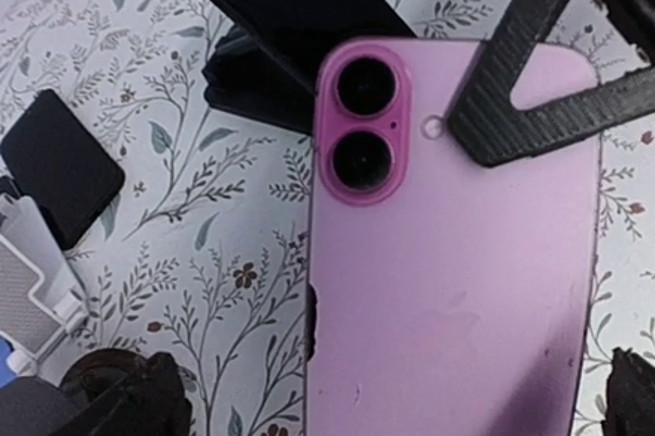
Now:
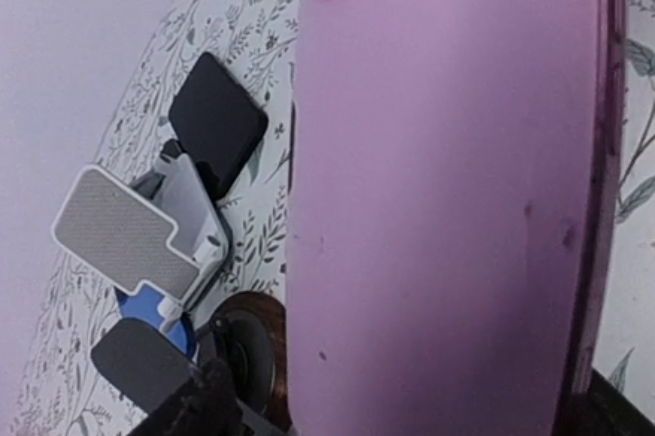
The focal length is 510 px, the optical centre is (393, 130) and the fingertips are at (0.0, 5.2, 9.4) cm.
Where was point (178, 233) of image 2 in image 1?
[42, 284]
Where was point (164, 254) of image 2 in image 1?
[25, 305]
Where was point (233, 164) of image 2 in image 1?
[85, 216]
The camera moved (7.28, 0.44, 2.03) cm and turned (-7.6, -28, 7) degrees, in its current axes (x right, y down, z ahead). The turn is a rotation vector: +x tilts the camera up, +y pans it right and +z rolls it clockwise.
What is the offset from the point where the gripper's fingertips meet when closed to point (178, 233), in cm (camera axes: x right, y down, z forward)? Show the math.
Match in image 1: (42, 284)
Lens distortion: too large to triangulate
Depth ≈ 27.4 cm
Right of the camera ≈ -12.5 cm
Down from the camera ≈ 6.0 cm
From the fingertips = (right, down, depth) - fingertips = (-12.5, 6.0, 27.4) - (0.0, 5.2, 9.4) = (-12.5, 0.8, 18.0) cm
Between the fingers? no
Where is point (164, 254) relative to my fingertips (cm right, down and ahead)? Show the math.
Match in image 1: (25, 305)
Lens distortion: too large to triangulate
Depth ≈ 27.4 cm
Right of the camera ≈ -13.5 cm
Down from the camera ≈ 7.3 cm
From the fingertips = (right, down, depth) - fingertips = (-13.5, 7.3, 27.4) - (0.0, 5.2, 9.4) = (-13.5, 2.1, 18.0) cm
Between the fingers? no
